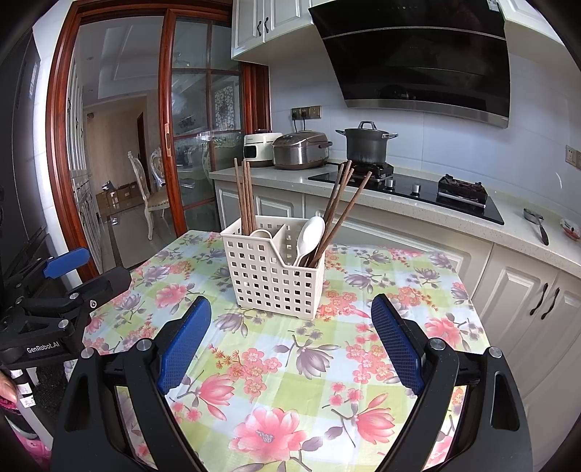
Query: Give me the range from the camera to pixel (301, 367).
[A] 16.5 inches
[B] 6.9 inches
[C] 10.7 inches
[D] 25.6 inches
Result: C
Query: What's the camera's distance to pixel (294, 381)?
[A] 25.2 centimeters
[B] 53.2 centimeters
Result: A
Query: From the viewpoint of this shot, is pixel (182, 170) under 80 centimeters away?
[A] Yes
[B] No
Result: B
